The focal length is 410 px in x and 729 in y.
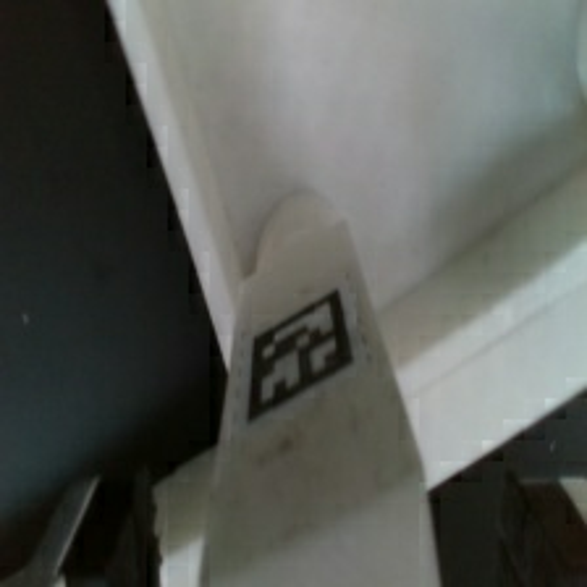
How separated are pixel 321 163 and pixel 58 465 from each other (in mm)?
118

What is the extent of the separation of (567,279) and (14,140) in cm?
17.2

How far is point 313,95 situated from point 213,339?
0.06m

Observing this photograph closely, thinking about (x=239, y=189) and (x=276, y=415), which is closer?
(x=276, y=415)

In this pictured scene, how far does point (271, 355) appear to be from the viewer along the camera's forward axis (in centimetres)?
8.5

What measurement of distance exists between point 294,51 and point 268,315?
57 millimetres

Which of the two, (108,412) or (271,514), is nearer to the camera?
(271,514)

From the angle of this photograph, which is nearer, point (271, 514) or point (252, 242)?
point (271, 514)

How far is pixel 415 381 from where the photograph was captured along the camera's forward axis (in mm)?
126

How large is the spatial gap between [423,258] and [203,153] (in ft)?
0.25

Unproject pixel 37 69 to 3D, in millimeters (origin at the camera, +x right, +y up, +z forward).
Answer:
(-81, 38, 129)

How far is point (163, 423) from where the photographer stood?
0.513ft

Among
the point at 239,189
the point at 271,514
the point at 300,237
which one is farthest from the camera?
the point at 239,189

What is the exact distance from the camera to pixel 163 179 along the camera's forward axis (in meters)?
0.14

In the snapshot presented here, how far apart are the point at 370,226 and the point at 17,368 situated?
0.13m

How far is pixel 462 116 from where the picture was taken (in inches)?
5.40

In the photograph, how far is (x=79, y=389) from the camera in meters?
0.15

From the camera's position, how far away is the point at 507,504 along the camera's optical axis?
82mm

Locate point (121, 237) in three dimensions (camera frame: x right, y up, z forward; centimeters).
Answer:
(-6.0, 1.0, 14.1)

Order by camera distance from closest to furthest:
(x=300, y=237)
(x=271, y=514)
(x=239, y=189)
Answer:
(x=271, y=514), (x=300, y=237), (x=239, y=189)

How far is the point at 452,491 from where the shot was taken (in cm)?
16.8

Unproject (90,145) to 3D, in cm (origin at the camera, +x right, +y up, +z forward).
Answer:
(-6.7, 2.6, 13.4)

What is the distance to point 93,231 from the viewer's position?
140mm
